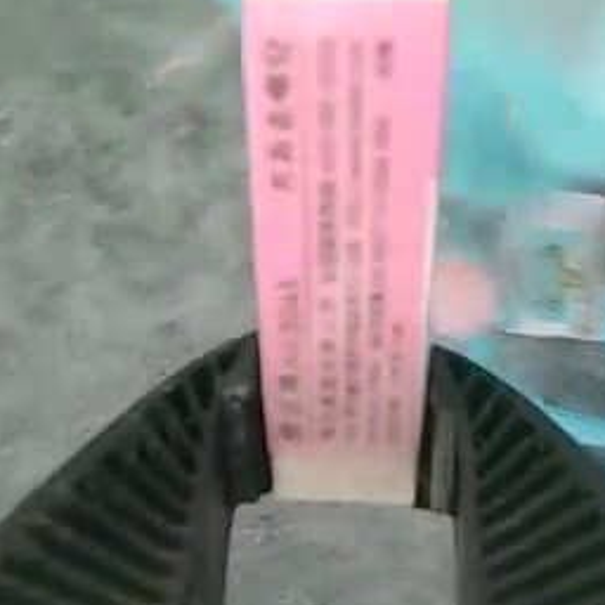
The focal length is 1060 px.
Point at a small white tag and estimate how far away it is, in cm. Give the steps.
Location: (558, 239)
Edge pixels: (547, 337), (563, 194)
Apparent size = sqrt((563 - 547)^2 + (337 - 194)^2) = 144 px
True size ≈ 3.3 cm
Depth = focal length * true size / apparent size = 1060 * 3.3 / 144 = 24.3 cm
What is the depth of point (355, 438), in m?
0.114
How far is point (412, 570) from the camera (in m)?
0.248
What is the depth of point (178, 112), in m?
0.225
